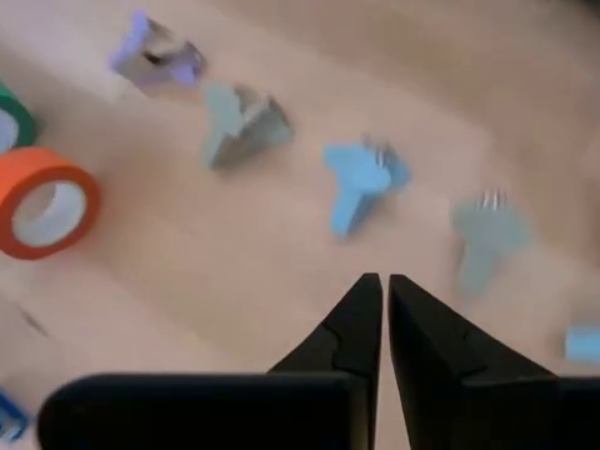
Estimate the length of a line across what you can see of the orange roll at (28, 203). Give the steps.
Actual span ≈ 5.8 cm
Edges: (1, 250), (58, 156)
Span in pixels = sqrt((58 - 1)^2 + (250 - 156)^2) = 110 px
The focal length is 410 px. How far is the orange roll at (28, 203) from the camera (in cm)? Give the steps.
Distance = focal length * actual span / span in pixels = 410 * 5.8 / 110 = 21.6 cm
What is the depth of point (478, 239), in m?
0.191
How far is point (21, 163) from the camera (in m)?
0.215
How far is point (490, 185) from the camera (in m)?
0.229
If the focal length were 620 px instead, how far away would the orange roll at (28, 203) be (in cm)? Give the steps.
Distance = focal length * actual span / span in pixels = 620 * 5.8 / 110 = 32.7 cm
